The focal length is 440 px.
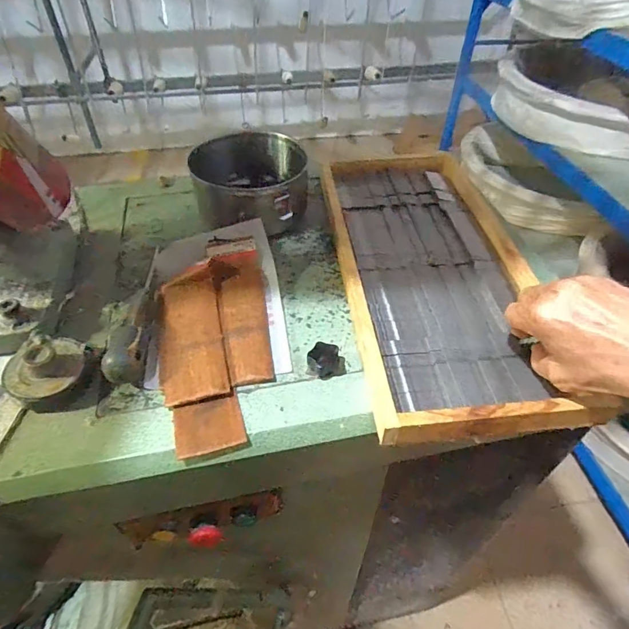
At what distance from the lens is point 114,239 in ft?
1.842

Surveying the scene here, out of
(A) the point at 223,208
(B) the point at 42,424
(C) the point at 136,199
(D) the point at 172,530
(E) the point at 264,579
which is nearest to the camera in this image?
(B) the point at 42,424

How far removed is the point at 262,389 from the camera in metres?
0.399

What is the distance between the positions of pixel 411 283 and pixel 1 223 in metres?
0.403

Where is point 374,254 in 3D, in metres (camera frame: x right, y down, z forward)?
(0.070, -0.070, 0.512)

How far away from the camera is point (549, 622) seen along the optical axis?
4.499ft

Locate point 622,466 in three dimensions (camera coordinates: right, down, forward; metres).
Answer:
(1.036, 0.510, 1.477)

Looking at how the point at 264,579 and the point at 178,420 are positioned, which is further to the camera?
the point at 264,579

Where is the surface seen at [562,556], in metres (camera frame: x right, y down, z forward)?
(0.928, 0.905, 1.648)

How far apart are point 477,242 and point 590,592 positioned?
1.673 m

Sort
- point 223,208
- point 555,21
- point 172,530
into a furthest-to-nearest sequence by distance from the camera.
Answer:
point 555,21, point 223,208, point 172,530

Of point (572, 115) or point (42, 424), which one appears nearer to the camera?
point (42, 424)

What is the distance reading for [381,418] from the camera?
376 millimetres

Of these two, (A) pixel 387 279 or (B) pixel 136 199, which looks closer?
(A) pixel 387 279

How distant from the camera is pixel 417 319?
44.9 cm

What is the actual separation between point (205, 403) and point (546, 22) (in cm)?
167.0

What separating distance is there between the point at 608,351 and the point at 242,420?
28.1 cm

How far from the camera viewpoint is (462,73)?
2099mm

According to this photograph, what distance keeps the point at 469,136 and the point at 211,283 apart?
214.4 cm

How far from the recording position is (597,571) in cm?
153.8

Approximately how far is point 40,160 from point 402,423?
384 millimetres

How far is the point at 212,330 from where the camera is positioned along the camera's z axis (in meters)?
0.430

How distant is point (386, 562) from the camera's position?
0.799 metres
